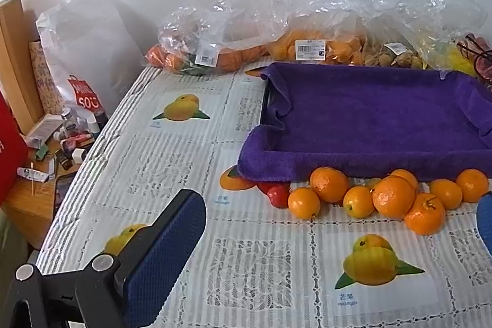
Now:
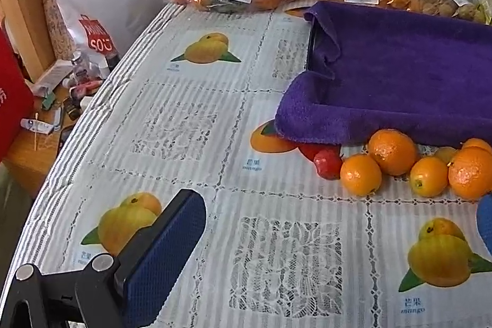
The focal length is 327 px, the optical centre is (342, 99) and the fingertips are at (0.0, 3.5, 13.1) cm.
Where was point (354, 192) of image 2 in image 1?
[300, 216]
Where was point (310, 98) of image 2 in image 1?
[263, 146]
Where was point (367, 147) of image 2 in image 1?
[309, 182]
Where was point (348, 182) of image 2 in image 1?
[294, 209]
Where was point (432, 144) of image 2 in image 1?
[365, 176]
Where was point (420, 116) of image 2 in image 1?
[356, 155]
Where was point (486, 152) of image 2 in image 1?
[403, 179]
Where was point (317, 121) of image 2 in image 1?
[270, 164]
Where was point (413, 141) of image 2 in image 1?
[345, 175]
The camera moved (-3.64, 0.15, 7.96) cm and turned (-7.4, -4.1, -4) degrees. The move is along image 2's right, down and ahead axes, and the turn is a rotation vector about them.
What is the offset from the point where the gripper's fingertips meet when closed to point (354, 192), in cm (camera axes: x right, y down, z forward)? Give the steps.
Same point in image 1: (300, 216)
Lens distortion: too large to triangulate
Depth by eye: about 24.7 cm
Right of the camera: about 1.0 cm
Down from the camera: about 7.2 cm
Offset = (right, down, depth) - fingertips = (1.0, 7.2, 24.7) - (0.0, 3.5, 13.1) = (1.0, 3.7, 11.6) cm
If I closed now, would that point be between the fingertips? no
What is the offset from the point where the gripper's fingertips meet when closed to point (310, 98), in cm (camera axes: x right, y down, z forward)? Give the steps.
Same point in image 1: (263, 146)
Lens distortion: too large to triangulate
Depth by eye: about 28.6 cm
Right of the camera = (x - centre x) * depth / focal length = (310 - 342) * 28.6 / 327 = -2.8 cm
Down from the camera = (y - centre y) * depth / focal length = (98 - 99) * 28.6 / 327 = -0.1 cm
Offset = (right, down, depth) - fingertips = (-2.8, -0.1, 28.6) - (0.0, 3.5, 13.1) = (-2.8, -3.6, 15.5) cm
If I closed now, would that point be between the fingertips? no
